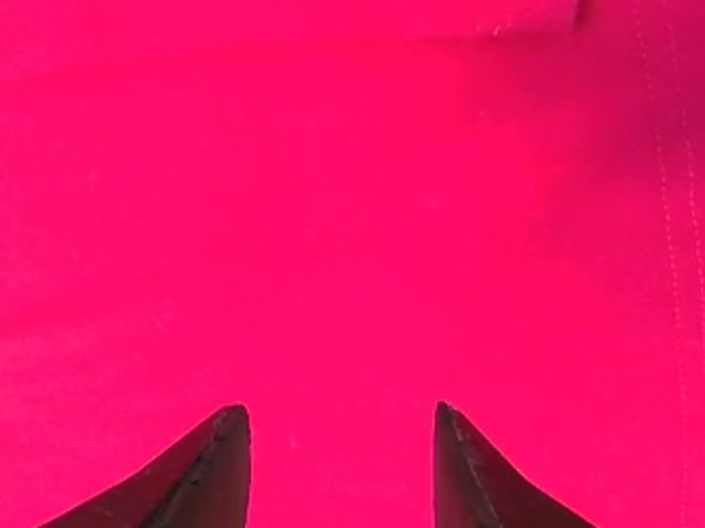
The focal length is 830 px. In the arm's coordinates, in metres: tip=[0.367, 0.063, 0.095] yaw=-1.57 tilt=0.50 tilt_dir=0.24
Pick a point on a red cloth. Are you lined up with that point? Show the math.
Red cloth: pixel (89, 138)
Going straight down, the gripper lands at: (390, 279)
Offset right in the picture ≈ -0.079 m
Offset up in the picture ≈ 0.037 m
Picture right, in the arm's axes = (cos(yaw), sin(yaw)) = (cos(-1.57), sin(-1.57)) = (0.001, -1.000)
Picture up, in the arm's axes = (-sin(yaw), cos(yaw)) = (1.000, 0.001)
Move = offset right × picture right + offset up × picture up = -0.079 × (0.001, -1.000) + 0.037 × (1.000, 0.001) = (0.037, 0.079) m
New position = tip + move = (0.367, 0.063) + (0.037, 0.079) = (0.404, 0.142) m
Length of the move = √(0.037² + 0.079²) = 0.087 m
Lined up (within 0.02 m)? 0.087 ≥ 0.02, so no
